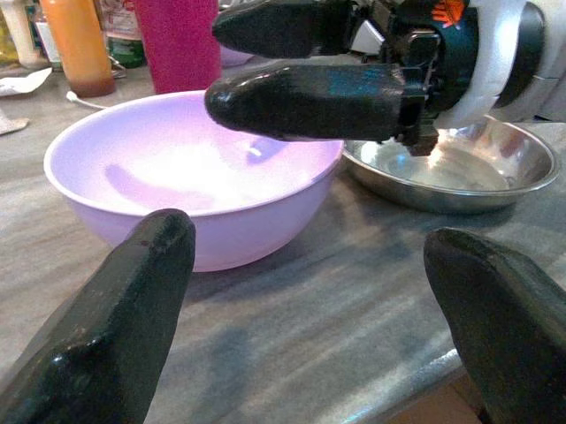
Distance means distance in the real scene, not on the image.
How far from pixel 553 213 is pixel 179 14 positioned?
0.374 metres

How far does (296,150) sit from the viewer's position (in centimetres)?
21.7

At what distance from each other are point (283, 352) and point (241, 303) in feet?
0.107

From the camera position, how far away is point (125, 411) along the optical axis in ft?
0.203

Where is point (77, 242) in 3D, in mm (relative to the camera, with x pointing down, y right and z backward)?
(17, -121, -205)

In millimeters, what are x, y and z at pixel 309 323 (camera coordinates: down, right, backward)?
(50, 10, -162)

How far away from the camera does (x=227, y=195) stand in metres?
0.234

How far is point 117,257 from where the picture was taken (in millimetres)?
71

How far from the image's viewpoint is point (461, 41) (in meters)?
0.125

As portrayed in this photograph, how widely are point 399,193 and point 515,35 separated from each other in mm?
111

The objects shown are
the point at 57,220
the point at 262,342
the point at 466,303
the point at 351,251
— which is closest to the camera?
the point at 466,303

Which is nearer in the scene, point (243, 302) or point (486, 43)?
point (486, 43)

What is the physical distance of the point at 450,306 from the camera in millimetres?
89

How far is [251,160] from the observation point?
23.8cm

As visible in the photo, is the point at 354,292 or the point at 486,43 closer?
the point at 486,43

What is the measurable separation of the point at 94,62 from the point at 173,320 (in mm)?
426

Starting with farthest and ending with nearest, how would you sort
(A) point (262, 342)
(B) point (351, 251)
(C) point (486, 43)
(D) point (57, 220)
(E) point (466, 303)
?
(D) point (57, 220) → (B) point (351, 251) → (A) point (262, 342) → (C) point (486, 43) → (E) point (466, 303)

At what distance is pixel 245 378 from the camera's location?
141 millimetres

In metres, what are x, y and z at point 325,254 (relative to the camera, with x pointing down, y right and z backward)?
(0.023, 0.021, -0.199)

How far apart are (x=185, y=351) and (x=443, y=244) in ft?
0.372

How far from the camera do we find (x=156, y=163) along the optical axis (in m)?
0.227

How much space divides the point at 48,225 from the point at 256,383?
0.167m

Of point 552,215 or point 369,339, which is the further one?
point 552,215
